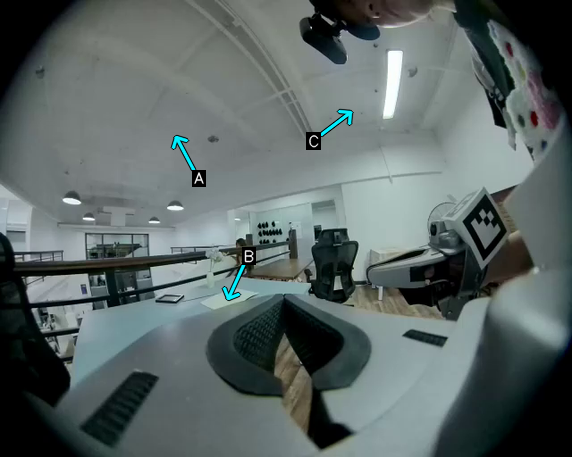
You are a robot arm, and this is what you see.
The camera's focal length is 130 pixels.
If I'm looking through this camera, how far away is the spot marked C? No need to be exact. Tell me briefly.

In camera coordinates, the spot marked C has a depth of 203 centimetres.

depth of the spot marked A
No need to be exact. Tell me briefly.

The spot marked A appears at a camera distance of 213 centimetres.

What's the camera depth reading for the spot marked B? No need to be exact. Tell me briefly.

The spot marked B appears at a camera distance of 72 centimetres.

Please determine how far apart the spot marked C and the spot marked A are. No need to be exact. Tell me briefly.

The spot marked C and the spot marked A are 367 centimetres apart.

